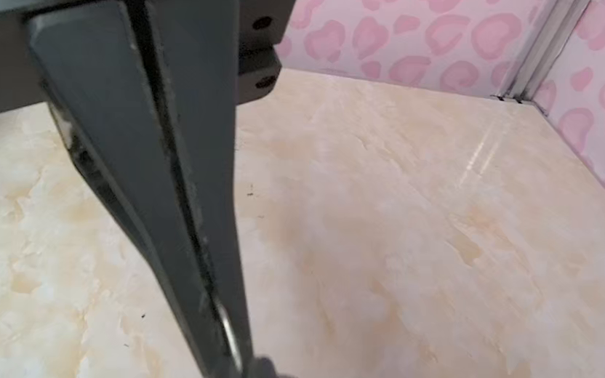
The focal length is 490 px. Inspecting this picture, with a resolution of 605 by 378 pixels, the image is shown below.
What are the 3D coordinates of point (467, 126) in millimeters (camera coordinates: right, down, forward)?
(203, -78, 641)

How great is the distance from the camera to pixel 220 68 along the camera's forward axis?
0.104 metres

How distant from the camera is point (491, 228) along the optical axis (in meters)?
0.516

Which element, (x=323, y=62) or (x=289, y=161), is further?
(x=323, y=62)

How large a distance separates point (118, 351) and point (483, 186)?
0.407 meters

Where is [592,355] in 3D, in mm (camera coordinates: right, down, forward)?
(222, 116, 437)

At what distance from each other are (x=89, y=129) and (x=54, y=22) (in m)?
0.022

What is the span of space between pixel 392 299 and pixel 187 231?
338mm

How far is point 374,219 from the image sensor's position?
478mm

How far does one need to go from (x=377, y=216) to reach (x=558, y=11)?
1.448 feet

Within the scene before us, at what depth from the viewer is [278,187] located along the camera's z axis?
47.2cm

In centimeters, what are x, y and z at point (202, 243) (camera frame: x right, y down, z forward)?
(-2.1, 1.0, 10.3)

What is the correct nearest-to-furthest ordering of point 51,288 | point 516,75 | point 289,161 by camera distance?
point 51,288
point 289,161
point 516,75

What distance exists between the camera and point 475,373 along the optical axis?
0.393 meters

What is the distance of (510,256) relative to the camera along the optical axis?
0.493 m

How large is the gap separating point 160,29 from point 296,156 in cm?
41.4

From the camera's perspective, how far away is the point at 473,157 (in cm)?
59.8

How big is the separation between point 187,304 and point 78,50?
2.09 inches

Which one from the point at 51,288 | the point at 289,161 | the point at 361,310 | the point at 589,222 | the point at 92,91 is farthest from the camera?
the point at 589,222

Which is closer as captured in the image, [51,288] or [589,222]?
[51,288]

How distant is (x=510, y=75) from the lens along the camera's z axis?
783mm

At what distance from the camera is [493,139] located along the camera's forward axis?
0.639 meters

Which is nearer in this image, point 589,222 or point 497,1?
point 589,222
